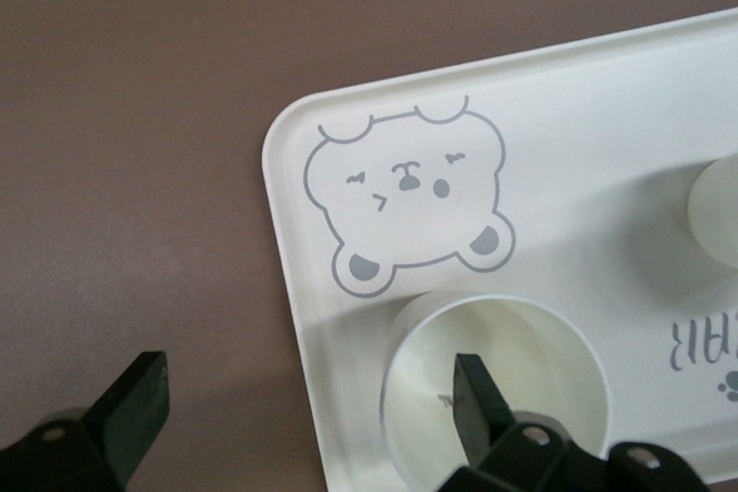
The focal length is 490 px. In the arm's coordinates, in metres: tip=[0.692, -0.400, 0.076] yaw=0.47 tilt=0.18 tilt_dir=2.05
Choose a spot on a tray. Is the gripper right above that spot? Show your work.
Tray: at (588, 142)
Going straight down, the gripper lands at: (321, 335)
Error right in the picture ~ 0.138 m
Error up in the picture ~ 0.095 m
Picture right, in the arm's axes = (cos(yaw), sin(yaw)) = (cos(0.47), sin(0.47)) = (0.892, 0.453)
Picture up, in the arm's axes = (-sin(yaw), cos(yaw)) = (-0.453, 0.892)
Move = error right * picture right + error up * picture up = 0.138 * (0.892, 0.453) + 0.095 * (-0.453, 0.892) = (0.080, 0.147) m
Target = tip + move = (0.692, -0.400) + (0.080, 0.147) = (0.772, -0.253) m
Length of the move = sqrt(0.080**2 + 0.147**2) = 0.167 m
Lined up (within 0.02 m)? 0.167 >= 0.02, so no
